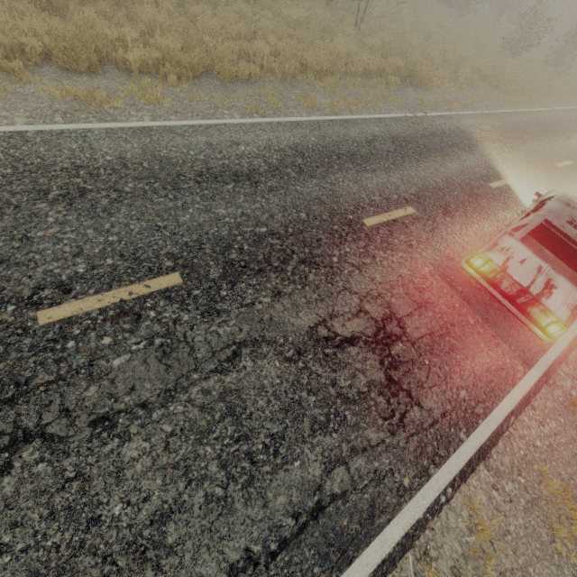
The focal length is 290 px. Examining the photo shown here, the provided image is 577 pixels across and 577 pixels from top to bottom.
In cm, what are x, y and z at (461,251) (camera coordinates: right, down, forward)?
(348, -74, 582)

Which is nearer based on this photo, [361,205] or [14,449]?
[14,449]

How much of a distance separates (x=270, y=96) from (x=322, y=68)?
3043 millimetres

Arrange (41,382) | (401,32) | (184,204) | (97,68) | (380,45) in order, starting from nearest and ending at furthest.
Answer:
(41,382), (184,204), (97,68), (380,45), (401,32)

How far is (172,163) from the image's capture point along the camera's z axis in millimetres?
4984

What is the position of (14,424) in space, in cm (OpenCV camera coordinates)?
(-241, 120, 254)

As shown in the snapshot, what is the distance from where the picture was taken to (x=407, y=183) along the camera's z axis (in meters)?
6.72

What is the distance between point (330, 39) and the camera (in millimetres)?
12523

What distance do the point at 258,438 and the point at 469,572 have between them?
106 inches

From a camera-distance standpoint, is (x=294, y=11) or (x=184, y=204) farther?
(x=294, y=11)

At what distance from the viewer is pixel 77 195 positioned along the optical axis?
4.06m

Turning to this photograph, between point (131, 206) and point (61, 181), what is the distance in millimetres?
1019

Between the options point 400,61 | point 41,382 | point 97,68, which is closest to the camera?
point 41,382

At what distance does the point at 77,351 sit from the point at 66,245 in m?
1.45

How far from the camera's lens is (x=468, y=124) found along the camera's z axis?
10.3 m

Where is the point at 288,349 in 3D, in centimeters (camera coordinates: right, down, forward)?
(1, 77, 365)

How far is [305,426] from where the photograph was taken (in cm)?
323

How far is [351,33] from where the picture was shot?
12.5 meters

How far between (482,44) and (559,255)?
21364 millimetres

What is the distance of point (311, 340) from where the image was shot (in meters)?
3.81

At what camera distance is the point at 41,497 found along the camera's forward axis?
2354 mm

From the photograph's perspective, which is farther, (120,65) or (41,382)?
(120,65)

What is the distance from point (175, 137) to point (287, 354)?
15.2 ft
